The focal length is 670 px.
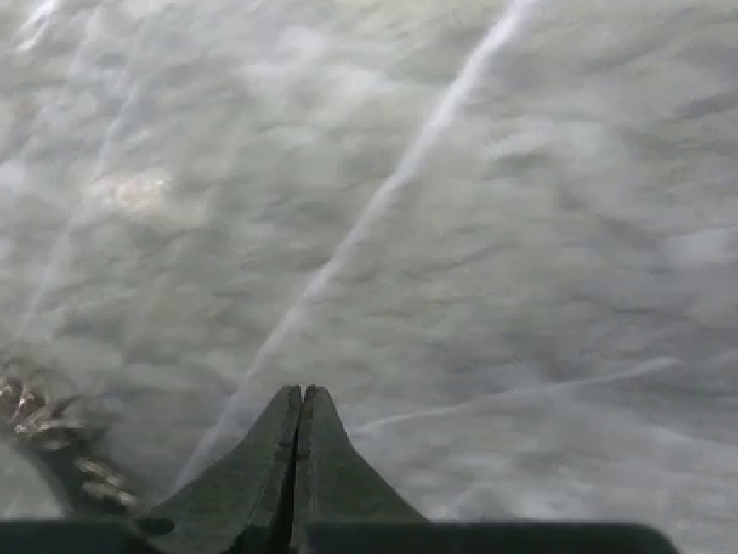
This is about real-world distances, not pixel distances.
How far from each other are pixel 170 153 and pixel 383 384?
9.1 cm

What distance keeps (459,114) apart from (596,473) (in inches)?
4.13

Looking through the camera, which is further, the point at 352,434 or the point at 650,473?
the point at 352,434

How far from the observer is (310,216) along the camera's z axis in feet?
0.611

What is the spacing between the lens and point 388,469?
20.4cm

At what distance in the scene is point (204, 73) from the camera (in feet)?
0.596

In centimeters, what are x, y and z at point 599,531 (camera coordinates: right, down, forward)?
(1.2, 1.3, 3.4)

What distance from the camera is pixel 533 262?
0.572 feet

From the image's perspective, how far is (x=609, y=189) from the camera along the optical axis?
165mm

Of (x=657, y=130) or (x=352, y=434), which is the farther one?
(x=352, y=434)

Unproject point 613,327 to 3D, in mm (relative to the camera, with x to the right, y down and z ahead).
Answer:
(62, 13, 174)

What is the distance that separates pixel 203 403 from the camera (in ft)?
0.707

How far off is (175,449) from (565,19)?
0.576 ft

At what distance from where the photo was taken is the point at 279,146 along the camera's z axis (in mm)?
182

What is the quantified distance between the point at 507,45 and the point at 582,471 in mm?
115

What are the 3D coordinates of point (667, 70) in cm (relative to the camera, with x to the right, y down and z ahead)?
(6.6, -4.5, 15.4)

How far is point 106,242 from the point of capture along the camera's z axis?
207 millimetres

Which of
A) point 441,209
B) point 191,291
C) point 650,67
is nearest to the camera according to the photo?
point 650,67

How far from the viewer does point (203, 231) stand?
19.6 centimetres

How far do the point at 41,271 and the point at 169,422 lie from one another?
0.218ft

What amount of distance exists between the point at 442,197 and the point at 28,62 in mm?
129

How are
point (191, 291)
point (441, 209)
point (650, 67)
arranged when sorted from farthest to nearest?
point (191, 291), point (441, 209), point (650, 67)
